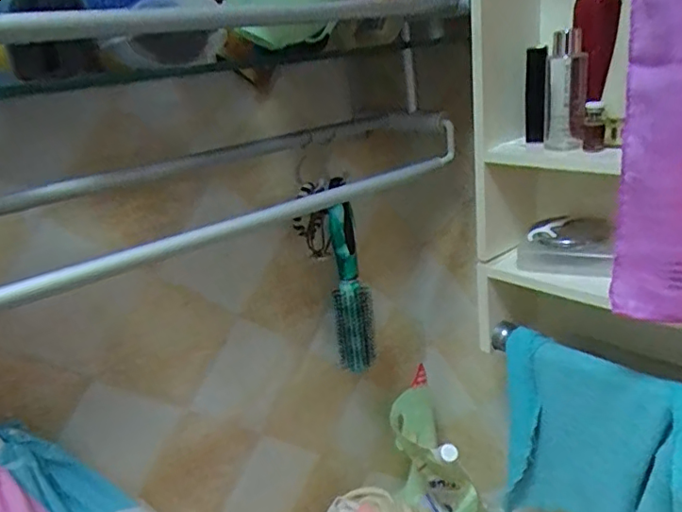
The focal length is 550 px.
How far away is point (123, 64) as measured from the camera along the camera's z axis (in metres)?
0.36

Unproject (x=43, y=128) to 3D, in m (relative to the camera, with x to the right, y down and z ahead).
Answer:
(-0.205, -0.088, 0.379)

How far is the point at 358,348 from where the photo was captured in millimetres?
612

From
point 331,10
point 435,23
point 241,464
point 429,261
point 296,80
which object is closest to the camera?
point 331,10

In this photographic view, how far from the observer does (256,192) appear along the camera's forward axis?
0.54m

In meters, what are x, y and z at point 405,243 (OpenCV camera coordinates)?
(0.081, -0.016, 0.689)

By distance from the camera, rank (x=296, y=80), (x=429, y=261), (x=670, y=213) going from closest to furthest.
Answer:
(x=670, y=213)
(x=296, y=80)
(x=429, y=261)

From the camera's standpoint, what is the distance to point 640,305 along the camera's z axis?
392 millimetres

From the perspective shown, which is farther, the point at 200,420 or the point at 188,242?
the point at 200,420

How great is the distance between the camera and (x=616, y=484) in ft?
1.58

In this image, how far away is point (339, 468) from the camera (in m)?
0.72

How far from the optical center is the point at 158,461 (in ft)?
1.80

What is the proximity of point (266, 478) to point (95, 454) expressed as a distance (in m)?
0.20

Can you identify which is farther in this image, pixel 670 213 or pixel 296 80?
pixel 296 80

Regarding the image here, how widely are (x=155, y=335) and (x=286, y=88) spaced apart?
269mm

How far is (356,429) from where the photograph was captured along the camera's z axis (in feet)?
2.39

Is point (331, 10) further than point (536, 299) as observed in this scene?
No

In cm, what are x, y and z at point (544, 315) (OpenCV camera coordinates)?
(22.2, 6.4, 59.4)

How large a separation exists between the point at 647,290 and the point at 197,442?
440mm

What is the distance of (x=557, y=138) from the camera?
47.3 cm

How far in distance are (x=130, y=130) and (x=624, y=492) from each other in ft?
1.69

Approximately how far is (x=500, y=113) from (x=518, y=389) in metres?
0.27

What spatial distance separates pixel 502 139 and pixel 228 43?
0.26m
